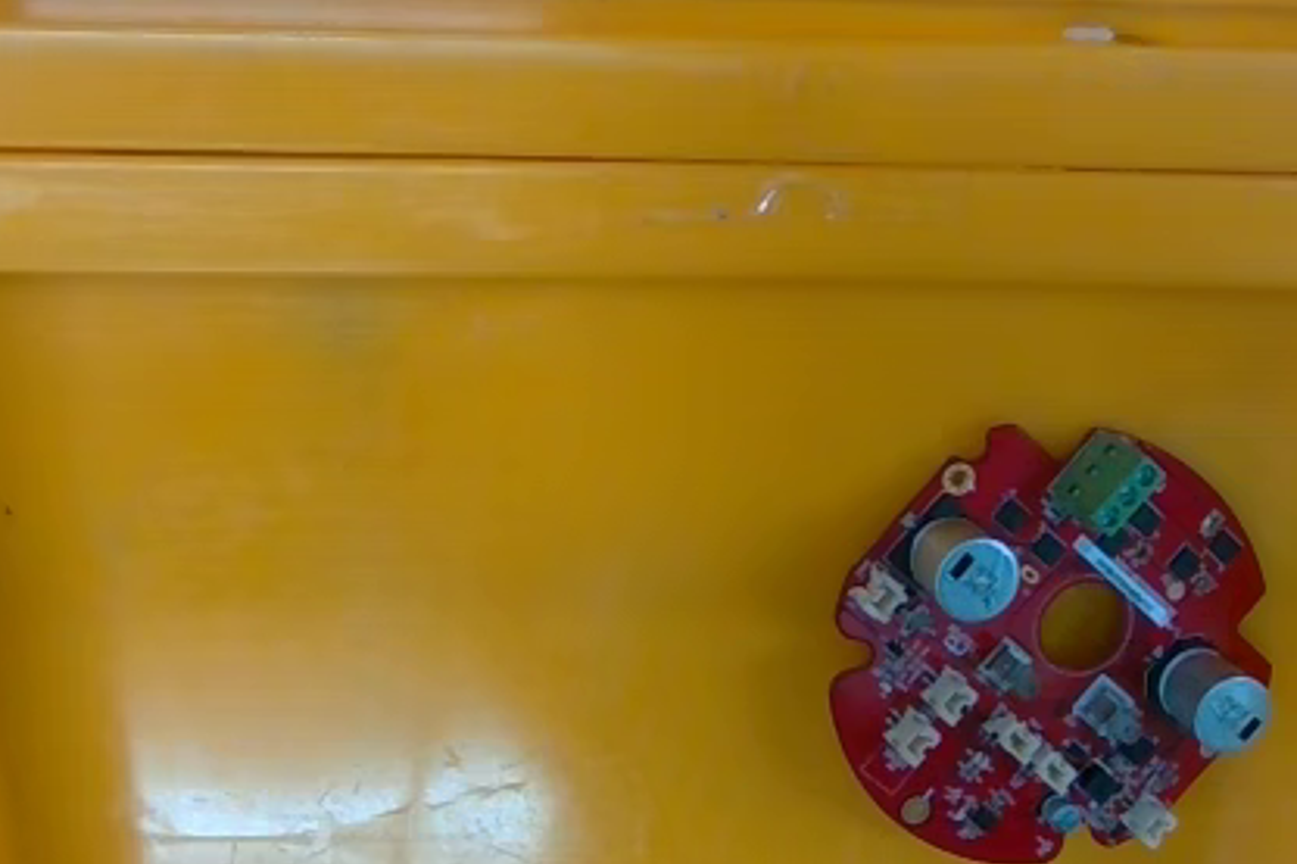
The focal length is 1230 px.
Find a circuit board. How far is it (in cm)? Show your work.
Position in the image: (958, 706)
Edge pixels: (896, 821), (1208, 486)
Span in the image = √((1208 - 896)² + (821 - 486)²) = 458 px
Real span ≈ 9.1 cm
Depth = focal length · real span / span in the image = 1230 · 9.1 / 458 = 24.4 cm
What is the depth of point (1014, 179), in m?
0.156
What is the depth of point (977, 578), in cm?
22.0
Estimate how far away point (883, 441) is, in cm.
23.6
